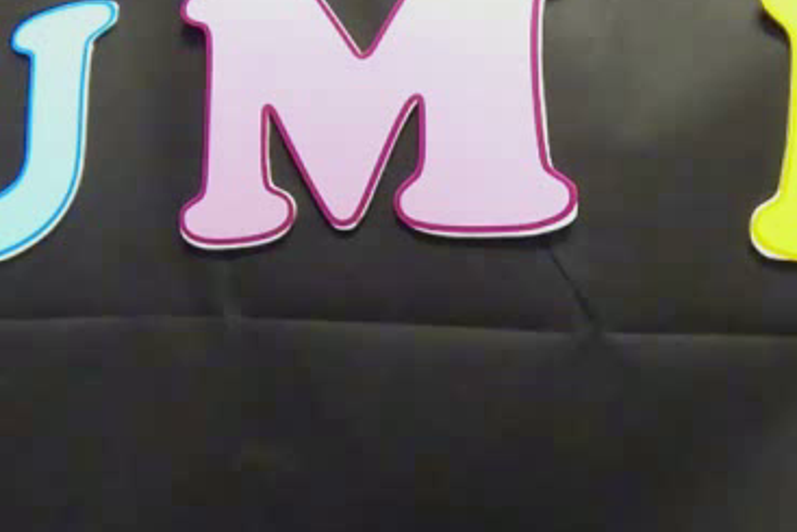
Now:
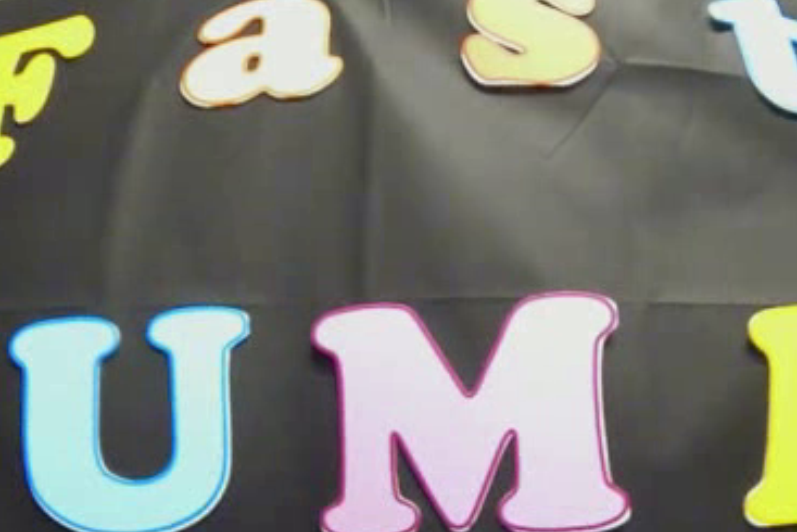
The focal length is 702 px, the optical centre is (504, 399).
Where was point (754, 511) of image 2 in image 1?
[763, 235]
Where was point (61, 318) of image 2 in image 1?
out of view
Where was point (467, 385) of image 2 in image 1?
[362, 44]
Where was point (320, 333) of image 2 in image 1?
[191, 6]
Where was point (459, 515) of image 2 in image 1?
[344, 207]
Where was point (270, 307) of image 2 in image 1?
out of view
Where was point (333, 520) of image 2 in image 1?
[193, 219]
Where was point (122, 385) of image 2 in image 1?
out of view
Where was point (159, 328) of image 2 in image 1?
[24, 34]
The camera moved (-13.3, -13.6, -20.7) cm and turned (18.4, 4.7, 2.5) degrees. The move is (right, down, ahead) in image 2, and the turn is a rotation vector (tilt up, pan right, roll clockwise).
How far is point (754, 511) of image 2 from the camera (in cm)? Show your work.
Same point in image 1: (763, 235)
Lens distortion: too large to triangulate
Depth ~ 78.6 cm
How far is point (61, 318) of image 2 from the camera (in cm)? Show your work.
Same point in image 1: out of view, so can't triangulate
Depth ~ 74.0 cm
